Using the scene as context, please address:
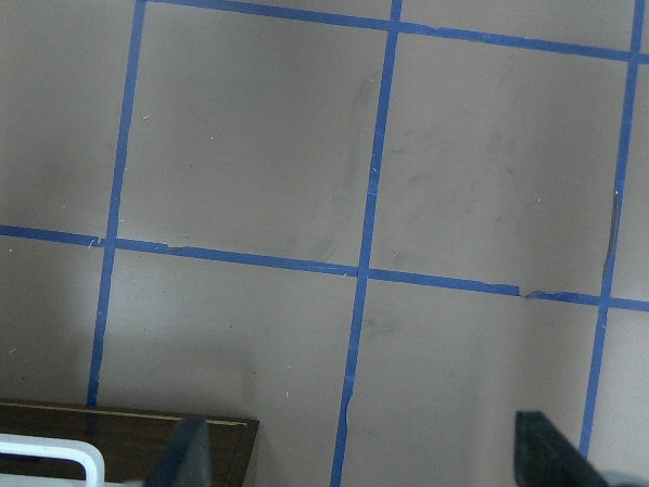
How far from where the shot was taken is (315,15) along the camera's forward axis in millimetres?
480

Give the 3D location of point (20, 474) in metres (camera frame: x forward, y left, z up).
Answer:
(0.355, 0.217, -0.165)

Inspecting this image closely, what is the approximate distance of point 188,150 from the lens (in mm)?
480

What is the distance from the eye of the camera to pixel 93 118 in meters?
0.477

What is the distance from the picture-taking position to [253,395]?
1.599 feet

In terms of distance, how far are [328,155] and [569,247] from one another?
251 millimetres

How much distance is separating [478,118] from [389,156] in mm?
93

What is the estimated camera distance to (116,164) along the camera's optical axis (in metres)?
0.478

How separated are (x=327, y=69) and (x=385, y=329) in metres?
0.256

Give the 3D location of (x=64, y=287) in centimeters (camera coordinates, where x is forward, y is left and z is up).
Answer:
(48.1, 25.0, -4.3)

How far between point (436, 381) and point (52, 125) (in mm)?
444

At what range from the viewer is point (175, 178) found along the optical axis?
0.480 meters

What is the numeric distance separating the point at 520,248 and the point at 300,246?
21.4cm

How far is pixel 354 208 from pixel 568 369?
262mm

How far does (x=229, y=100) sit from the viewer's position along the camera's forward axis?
0.480m

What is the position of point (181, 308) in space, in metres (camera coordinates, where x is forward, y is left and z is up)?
(0.484, 0.137, -0.063)

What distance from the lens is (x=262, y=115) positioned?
0.481 meters

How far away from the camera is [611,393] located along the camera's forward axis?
49.7cm
